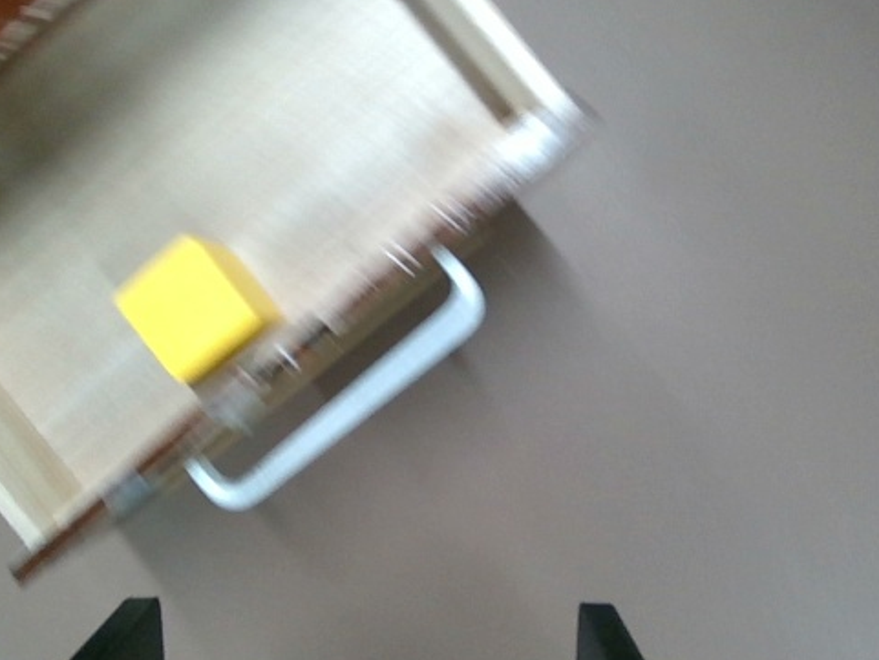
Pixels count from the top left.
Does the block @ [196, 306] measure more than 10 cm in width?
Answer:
No
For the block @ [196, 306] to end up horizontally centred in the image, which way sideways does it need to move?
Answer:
Right
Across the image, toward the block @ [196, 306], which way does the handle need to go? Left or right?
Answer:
Left
